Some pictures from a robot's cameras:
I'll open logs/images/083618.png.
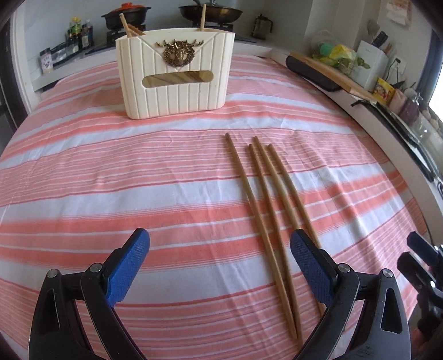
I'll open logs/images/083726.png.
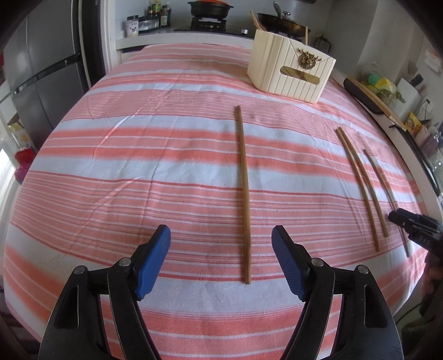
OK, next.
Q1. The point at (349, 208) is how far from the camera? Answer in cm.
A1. 17cm

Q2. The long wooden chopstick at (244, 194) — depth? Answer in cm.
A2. 16cm

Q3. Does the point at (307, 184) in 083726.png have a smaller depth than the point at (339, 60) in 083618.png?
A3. yep

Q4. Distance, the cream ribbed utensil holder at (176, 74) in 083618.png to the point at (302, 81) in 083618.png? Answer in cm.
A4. 46cm

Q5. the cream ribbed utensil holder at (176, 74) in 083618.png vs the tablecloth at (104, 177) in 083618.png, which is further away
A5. the cream ribbed utensil holder

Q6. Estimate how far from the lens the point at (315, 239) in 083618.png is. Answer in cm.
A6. 15cm

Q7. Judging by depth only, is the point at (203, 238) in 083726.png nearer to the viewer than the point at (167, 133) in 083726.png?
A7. yep

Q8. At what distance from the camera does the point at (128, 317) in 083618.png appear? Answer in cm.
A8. 9cm

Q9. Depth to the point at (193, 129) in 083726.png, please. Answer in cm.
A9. 20cm

